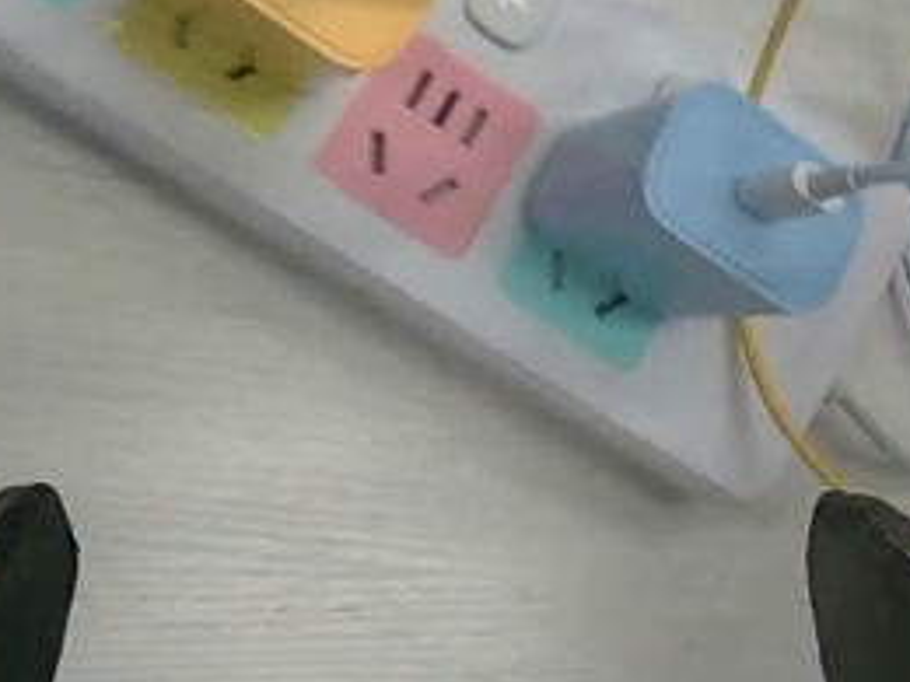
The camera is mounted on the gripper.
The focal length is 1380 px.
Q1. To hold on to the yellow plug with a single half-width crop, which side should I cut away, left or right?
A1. Right.

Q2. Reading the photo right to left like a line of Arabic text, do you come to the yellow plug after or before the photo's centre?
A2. After.

